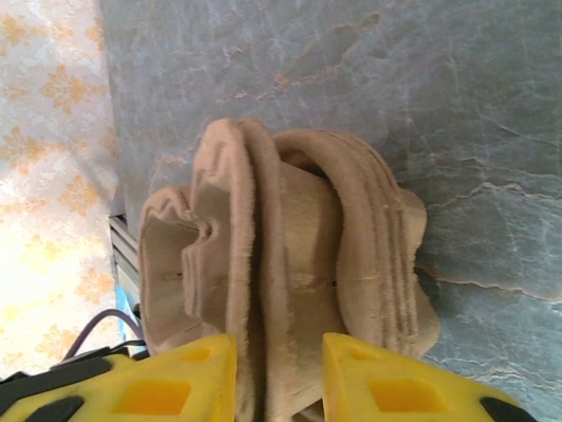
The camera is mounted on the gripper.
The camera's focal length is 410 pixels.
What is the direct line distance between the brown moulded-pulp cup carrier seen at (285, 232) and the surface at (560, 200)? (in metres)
Somewhere around 0.087 m.

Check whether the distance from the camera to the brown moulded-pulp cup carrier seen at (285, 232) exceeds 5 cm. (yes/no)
Yes.

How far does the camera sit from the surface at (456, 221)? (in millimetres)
155 mm from the camera.

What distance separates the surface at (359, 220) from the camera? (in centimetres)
Approximately 11.3 cm.

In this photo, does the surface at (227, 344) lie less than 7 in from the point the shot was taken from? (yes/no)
Yes.

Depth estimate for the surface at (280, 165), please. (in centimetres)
The camera is 10.7 cm from the surface at (280, 165).

